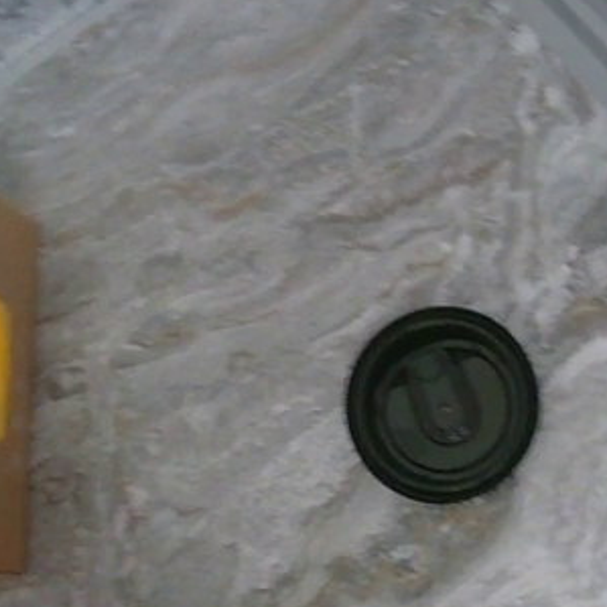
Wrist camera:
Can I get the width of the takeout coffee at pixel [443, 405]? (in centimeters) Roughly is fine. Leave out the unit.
9

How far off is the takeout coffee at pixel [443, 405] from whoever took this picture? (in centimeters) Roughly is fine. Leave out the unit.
38

